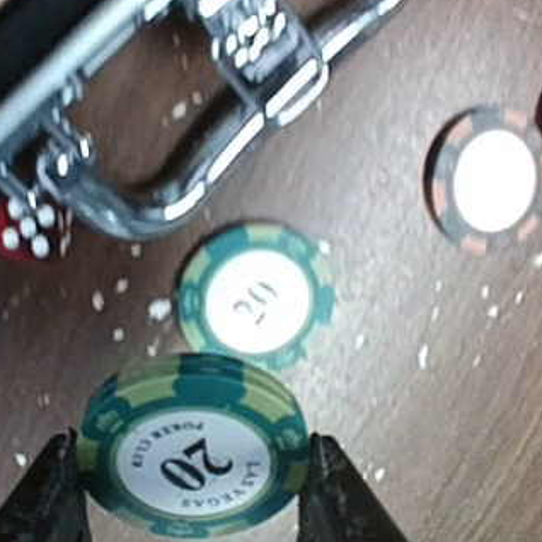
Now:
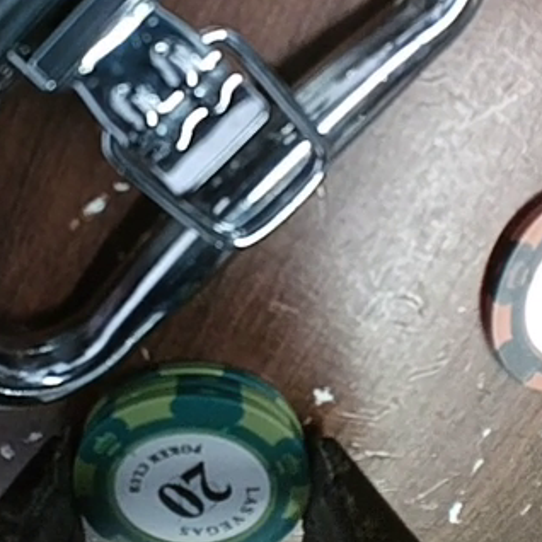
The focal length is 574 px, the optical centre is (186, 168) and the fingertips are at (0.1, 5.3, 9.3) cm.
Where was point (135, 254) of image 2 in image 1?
[204, 140]
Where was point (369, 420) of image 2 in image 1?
[356, 266]
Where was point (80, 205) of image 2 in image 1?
[170, 110]
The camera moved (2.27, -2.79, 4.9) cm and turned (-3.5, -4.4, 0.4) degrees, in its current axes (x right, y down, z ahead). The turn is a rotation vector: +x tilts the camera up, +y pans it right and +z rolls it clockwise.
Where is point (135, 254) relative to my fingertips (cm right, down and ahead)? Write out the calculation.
Same point in image 1: (204, 140)
Lens distortion: small
Without the rotation = (204, 140) rotated by (3.5, 4.4, -0.4) degrees = (248, 104)
Parallax in y = 104 - 254 = -150 px
Pixels from centre = 104 - 168 = -64 px
Depth = (focal length * move down - pixels from centre * move ahead) / parallax = (574 * (-2.79) - (-64) * 4.9) / (-150) = (-1601.46 - (-313.6)) / (-150) = -1287.86 / (-150) = 8.6 cm
Right of the camera = (x - centre x) * depth / focal length = (135 - 186) * 8.6 / 574 = -0.8 cm
Down from the camera = (y - centre y) * depth / focal length = (254 - 168) * 8.6 / 574 = 1.3 cm
Offset = (right, down, depth) - fingertips = (-0.8, 1.3, 8.6) - (0.1, 5.3, 9.3) = (-0.9, -4.0, -0.7) cm
Is that point where the fingertips would close? no
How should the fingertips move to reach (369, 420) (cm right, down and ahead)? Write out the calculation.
Same point in image 1: (356, 266)
Lens distortion: too large to triangulate
Depth ≈ 9.2 cm
Right of the camera ≈ 3.2 cm
Down from the camera ≈ 4.5 cm
Offset = (right, down, depth) - fingertips = (3.2, 4.5, 9.2) - (0.1, 5.3, 9.3) = (3.1, -0.8, -0.1) cm
Is that point where the fingertips would close? maybe
